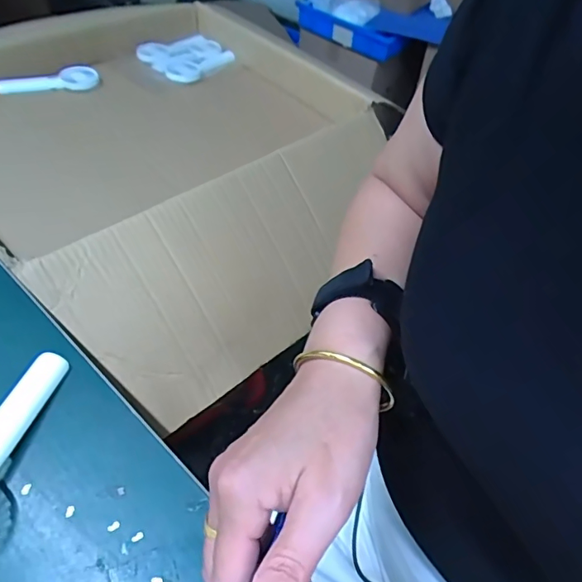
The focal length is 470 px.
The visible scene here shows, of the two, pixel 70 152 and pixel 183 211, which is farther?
pixel 70 152

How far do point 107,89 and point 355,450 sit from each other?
695 mm

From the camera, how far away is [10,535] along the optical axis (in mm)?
289

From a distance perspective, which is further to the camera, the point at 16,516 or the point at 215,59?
the point at 215,59

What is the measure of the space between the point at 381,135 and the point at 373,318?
476 mm

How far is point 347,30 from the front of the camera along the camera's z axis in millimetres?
1580

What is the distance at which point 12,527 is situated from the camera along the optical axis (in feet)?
0.955

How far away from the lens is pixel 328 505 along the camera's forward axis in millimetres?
213

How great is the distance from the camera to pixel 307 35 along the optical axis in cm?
166.1

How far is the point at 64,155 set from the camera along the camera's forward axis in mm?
799

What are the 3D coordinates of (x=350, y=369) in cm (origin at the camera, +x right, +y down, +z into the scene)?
(3.2, 4.3, 25.7)

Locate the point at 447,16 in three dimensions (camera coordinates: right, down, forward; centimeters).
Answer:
(50.5, -88.6, 152.7)

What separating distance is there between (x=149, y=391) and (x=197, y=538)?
0.203 metres

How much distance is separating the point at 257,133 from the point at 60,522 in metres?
0.759

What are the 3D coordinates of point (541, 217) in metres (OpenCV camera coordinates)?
(0.116, -0.034, 0.218)

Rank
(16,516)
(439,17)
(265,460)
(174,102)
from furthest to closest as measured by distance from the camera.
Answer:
(439,17) > (174,102) > (16,516) > (265,460)

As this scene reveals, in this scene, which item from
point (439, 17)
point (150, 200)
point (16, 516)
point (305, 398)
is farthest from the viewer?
point (439, 17)

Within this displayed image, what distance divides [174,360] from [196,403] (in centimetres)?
5.1

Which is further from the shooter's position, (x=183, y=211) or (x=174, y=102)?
(x=174, y=102)

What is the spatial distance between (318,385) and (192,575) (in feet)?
0.466

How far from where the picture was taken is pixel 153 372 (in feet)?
1.557

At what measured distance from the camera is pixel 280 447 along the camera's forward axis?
22.8 centimetres

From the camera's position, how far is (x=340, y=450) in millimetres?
226
